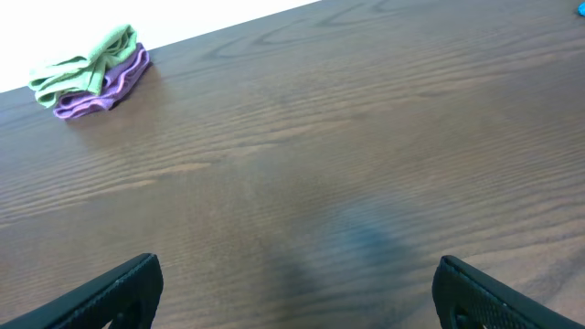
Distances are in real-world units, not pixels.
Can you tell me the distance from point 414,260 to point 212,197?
7.28 inches

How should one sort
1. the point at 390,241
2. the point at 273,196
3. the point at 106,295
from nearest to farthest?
the point at 106,295, the point at 390,241, the point at 273,196

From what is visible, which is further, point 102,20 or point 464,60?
point 102,20

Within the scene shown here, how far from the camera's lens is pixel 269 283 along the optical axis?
220 mm

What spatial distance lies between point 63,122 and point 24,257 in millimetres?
232

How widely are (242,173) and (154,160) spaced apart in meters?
0.115

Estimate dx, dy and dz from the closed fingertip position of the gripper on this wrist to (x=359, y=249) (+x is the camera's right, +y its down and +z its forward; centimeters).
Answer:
(5.1, 3.0, 13.0)

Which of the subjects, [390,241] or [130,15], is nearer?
[390,241]

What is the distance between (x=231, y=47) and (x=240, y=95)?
150 mm

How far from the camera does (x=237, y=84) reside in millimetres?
416

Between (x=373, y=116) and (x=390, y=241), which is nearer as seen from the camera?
(x=390, y=241)

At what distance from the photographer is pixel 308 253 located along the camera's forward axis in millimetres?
231

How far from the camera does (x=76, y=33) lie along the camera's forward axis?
1.736ft

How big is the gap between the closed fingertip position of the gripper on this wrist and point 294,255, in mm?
141

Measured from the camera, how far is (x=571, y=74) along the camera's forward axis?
308 millimetres

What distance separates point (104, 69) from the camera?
41.8 centimetres

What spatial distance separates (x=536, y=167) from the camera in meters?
0.244

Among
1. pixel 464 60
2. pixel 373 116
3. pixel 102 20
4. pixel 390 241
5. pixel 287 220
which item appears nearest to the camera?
pixel 390 241

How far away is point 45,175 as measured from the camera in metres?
0.357

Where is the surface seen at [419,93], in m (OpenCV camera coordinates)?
(0.140, -0.080, 0.332)

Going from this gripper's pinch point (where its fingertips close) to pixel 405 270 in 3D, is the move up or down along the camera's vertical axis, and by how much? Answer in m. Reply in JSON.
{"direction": "down", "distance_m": 0.041}

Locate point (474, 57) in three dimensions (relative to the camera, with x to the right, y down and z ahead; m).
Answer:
(0.221, -0.132, 0.360)

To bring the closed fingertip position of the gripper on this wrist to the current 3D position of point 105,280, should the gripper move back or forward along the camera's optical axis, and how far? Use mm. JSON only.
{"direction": "back", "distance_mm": 22}

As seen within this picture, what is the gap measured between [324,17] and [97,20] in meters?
0.404

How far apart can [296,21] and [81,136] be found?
383 mm

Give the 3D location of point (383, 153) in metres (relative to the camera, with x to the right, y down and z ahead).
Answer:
(0.085, -0.011, 0.284)

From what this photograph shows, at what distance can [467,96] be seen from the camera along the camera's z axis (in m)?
0.316
